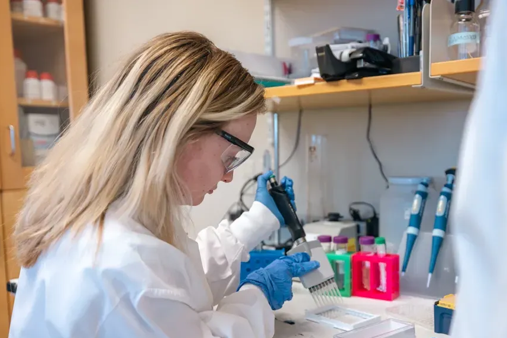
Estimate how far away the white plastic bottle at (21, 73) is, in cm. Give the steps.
Edge pixels: (17, 50), (20, 97)
Physical span ~ 18.6 cm
Span in pixels = sqrt((20 - 17)**2 + (97 - 50)**2) = 47 px
Focal length ~ 480 px
Distance = focal length * physical span / span in pixels = 480 * 18.6 / 47 = 190.0 cm
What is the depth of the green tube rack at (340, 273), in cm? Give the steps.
Edge pixels: (341, 254), (342, 296)
Physical span ~ 11.8 cm
Span in pixels = sqrt((342 - 341)**2 + (296 - 254)**2) = 42 px
Distance = focal length * physical span / span in pixels = 480 * 11.8 / 42 = 134.9 cm
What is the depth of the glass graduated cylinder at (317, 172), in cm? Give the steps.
Edge pixels: (317, 134), (316, 220)
Physical span ~ 32.1 cm
Span in pixels = sqrt((317 - 316)**2 + (220 - 134)**2) = 86 px
Distance = focal length * physical span / span in pixels = 480 * 32.1 / 86 = 179.2 cm
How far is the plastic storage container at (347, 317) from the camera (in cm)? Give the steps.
Edge pixels: (305, 314), (380, 319)
Physical span ~ 17.7 cm
Span in pixels = sqrt((380 - 305)**2 + (319 - 314)**2) = 75 px
Distance = focal length * physical span / span in pixels = 480 * 17.7 / 75 = 113.3 cm
